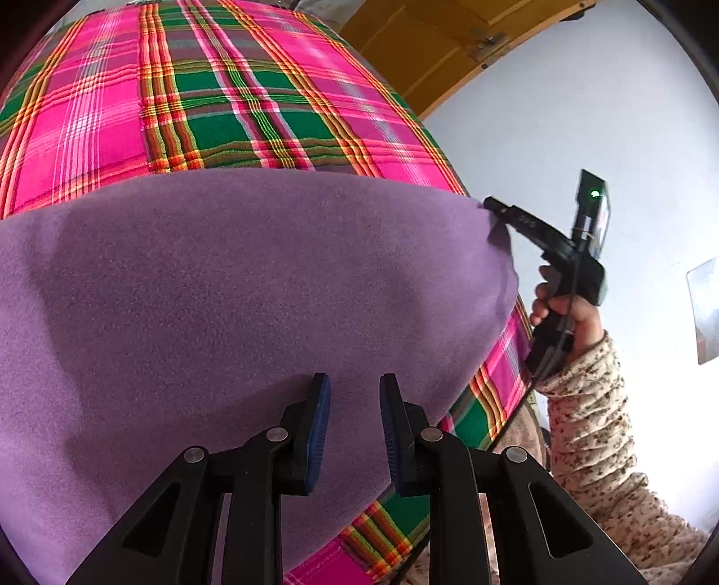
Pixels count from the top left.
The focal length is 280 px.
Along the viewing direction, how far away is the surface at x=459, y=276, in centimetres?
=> 20.6 cm.
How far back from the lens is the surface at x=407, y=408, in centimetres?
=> 9.5 cm from the camera.
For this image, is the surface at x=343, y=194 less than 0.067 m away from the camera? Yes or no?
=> No.
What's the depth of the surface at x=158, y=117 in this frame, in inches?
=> 4.4 in from the camera.
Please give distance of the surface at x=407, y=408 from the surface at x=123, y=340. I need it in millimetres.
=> It comes to 110 mm.
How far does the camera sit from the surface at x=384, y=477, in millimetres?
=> The surface at x=384, y=477 sits about 125 mm away.
